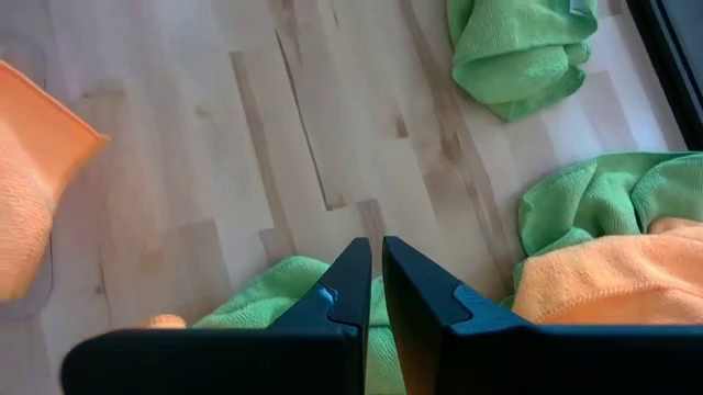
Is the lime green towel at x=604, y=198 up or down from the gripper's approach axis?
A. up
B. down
B
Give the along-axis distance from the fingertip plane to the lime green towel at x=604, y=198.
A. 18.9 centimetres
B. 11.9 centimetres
A
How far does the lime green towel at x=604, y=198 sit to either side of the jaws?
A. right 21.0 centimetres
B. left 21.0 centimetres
A
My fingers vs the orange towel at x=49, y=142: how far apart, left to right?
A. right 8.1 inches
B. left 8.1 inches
B
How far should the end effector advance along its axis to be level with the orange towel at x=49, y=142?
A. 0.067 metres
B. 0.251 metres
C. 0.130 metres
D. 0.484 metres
C
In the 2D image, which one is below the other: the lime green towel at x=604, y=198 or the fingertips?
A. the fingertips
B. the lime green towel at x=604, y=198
A
